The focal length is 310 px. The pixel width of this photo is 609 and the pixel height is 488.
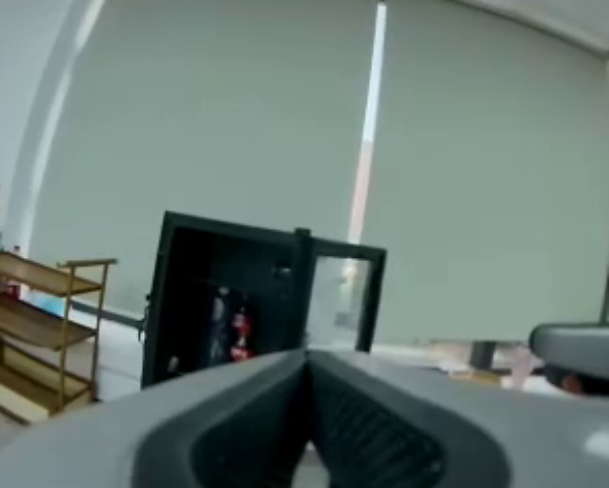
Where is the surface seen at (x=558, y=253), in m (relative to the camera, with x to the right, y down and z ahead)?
(1.453, 0.096, 1.524)

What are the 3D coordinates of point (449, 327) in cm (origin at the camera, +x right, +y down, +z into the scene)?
(73.3, 44.0, 151.8)

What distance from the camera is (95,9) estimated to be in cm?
136.2

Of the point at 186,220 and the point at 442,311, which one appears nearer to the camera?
the point at 186,220

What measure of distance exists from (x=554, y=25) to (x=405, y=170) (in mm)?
1511

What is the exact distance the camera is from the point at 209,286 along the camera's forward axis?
1029mm

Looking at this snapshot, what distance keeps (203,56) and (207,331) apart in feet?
4.48

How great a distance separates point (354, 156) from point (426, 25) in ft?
2.98

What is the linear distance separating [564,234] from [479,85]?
989mm

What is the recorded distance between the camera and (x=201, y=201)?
1459 mm

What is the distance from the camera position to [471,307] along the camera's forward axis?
151.7cm

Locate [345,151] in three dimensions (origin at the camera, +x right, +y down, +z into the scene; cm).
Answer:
(20.5, -44.6, 146.4)

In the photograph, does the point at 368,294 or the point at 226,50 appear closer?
the point at 368,294

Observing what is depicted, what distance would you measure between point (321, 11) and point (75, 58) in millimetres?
1484

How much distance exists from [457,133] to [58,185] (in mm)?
2188

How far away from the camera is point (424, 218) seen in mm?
1485

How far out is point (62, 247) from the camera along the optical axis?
4.741ft

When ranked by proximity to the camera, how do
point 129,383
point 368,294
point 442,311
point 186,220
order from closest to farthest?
point 186,220 → point 368,294 → point 129,383 → point 442,311

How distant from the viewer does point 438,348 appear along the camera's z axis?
1.70 m

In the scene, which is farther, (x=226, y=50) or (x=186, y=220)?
(x=226, y=50)

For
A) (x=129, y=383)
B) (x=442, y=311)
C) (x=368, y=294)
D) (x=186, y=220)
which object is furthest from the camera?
(x=442, y=311)

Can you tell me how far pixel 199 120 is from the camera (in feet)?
4.71

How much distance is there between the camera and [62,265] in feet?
3.31
